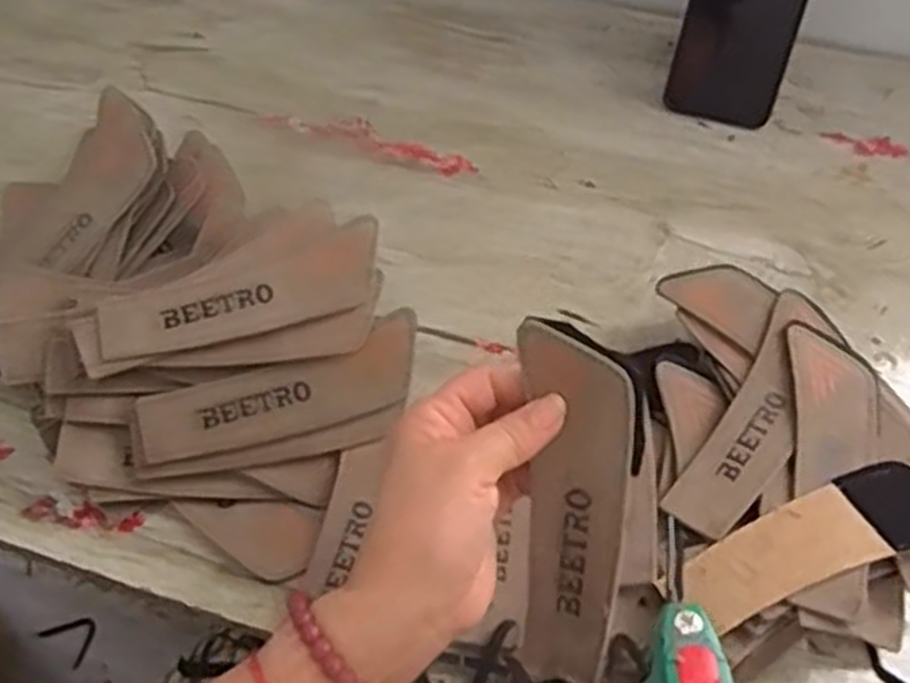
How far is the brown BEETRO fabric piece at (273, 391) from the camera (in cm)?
53.0
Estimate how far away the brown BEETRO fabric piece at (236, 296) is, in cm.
52.6
